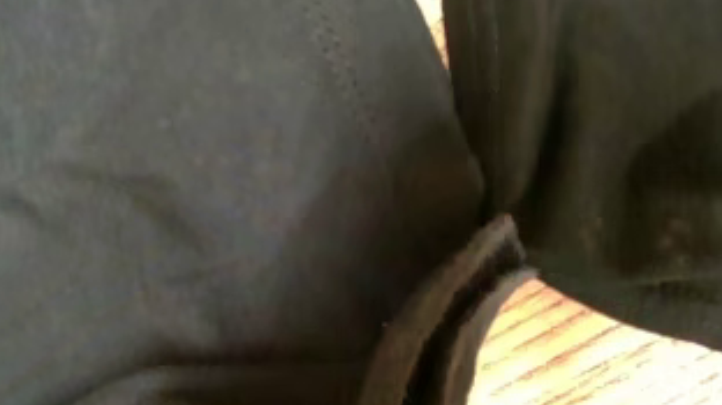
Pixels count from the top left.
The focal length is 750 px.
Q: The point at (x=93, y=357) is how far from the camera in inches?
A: Approx. 6.6 inches.
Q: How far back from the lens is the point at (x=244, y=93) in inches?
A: Approx. 7.0 inches.
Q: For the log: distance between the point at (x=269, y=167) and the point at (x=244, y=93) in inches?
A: Approx. 0.7 inches.
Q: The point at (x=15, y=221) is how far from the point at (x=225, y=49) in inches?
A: Approx. 2.5 inches.
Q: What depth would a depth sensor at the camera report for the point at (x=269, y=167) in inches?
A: Approx. 7.1 inches.
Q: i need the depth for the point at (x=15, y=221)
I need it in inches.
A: Approx. 6.5 inches.
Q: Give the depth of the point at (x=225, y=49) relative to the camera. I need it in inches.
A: Approx. 6.9 inches.
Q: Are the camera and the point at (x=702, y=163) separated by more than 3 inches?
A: Yes.
